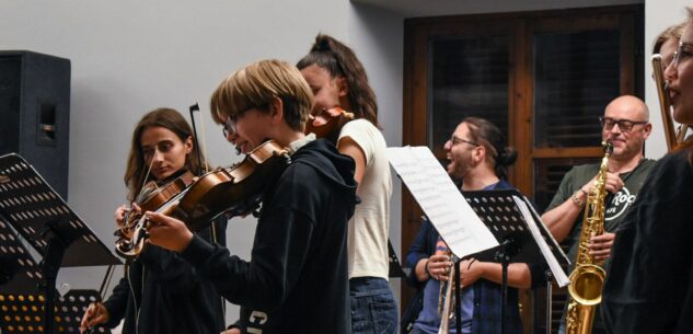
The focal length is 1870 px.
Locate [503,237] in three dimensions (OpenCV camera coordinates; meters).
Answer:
(0.53, 0.24, 6.38)

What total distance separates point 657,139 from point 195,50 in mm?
2626

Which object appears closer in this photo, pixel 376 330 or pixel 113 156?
pixel 376 330

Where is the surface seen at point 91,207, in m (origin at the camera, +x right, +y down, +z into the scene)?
(-1.33, 0.21, 9.77)

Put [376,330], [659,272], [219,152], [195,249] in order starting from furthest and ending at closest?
[219,152] → [376,330] → [195,249] → [659,272]

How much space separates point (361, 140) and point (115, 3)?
4.64m

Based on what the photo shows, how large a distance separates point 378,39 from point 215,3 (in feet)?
2.83

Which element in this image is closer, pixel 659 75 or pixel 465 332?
pixel 659 75

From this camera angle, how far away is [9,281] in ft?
20.4

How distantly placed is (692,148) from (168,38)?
22.4 feet

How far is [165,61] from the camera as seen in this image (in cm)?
954

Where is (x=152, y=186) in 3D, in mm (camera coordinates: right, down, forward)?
(-612, 62, 5908)

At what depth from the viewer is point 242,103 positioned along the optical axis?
14.1 ft

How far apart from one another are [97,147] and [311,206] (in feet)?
19.4

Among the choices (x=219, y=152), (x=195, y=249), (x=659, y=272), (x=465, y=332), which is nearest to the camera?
(x=659, y=272)

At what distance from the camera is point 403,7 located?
9195mm

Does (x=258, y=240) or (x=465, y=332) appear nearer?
(x=258, y=240)

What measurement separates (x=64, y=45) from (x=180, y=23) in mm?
779

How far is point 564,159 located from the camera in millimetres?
8890

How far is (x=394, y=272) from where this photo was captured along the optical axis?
6.78 meters

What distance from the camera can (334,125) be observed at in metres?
5.60

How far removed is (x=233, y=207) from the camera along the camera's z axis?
4.26m

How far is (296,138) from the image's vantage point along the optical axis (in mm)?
4416
